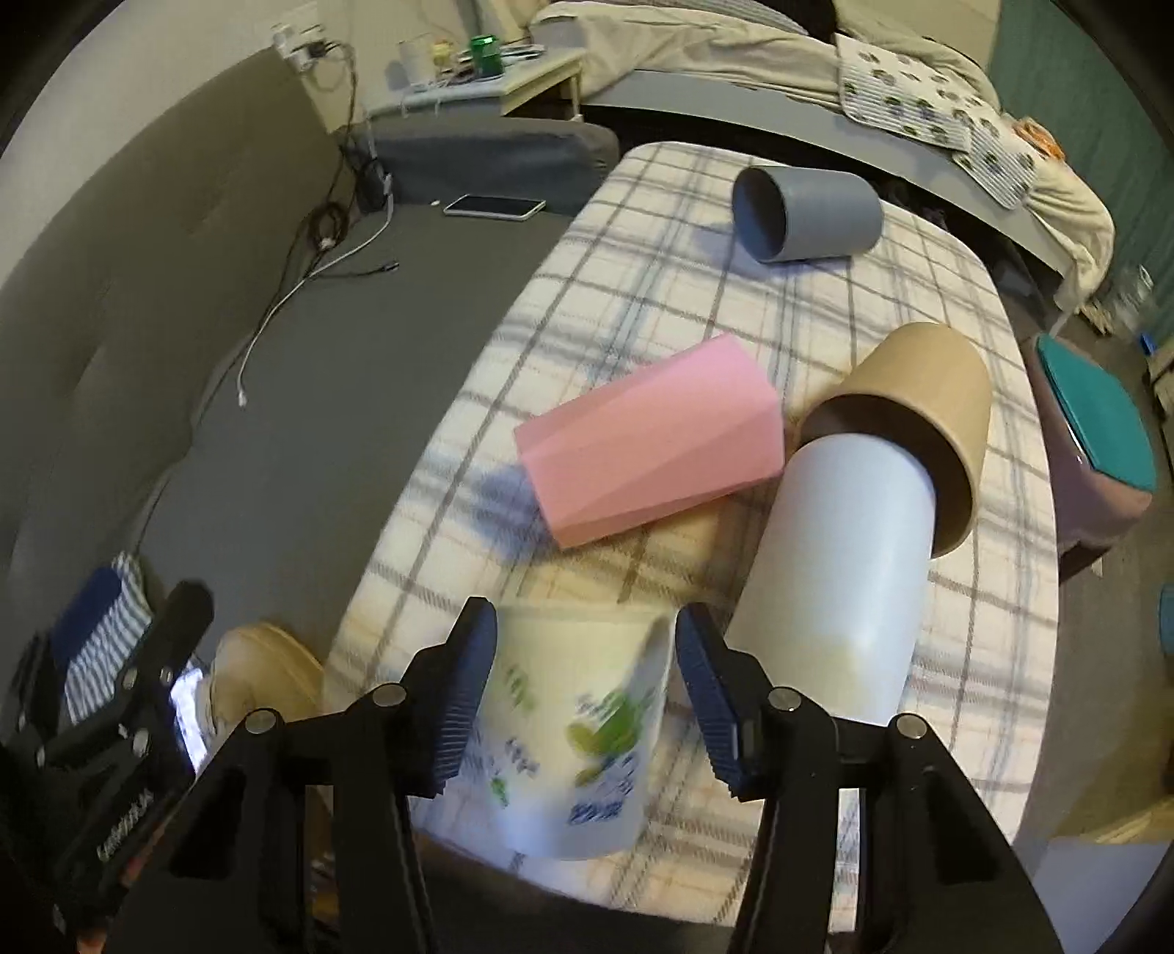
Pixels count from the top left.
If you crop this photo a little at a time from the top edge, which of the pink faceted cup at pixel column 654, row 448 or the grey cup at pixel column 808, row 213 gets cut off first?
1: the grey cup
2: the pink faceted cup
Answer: 1
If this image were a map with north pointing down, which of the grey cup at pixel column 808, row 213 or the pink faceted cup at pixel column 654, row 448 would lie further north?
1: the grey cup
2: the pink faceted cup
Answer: 2
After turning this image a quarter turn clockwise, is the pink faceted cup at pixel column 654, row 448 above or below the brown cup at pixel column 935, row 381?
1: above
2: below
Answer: 1
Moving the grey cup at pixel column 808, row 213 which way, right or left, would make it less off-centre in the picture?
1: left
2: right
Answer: 1
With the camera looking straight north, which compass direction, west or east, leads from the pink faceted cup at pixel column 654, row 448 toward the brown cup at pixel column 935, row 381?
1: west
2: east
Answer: 2
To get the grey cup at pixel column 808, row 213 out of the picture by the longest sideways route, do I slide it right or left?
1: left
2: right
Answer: 1
